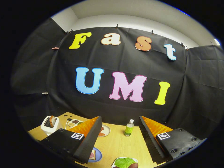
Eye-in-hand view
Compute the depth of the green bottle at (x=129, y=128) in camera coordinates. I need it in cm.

48.7 centimetres

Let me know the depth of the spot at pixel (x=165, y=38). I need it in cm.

69.7 centimetres

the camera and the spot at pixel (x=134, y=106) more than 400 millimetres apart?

yes

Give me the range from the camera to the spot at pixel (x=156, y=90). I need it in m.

0.718 metres

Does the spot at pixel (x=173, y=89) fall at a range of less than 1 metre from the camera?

yes

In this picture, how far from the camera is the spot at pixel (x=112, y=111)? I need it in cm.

77.6 centimetres

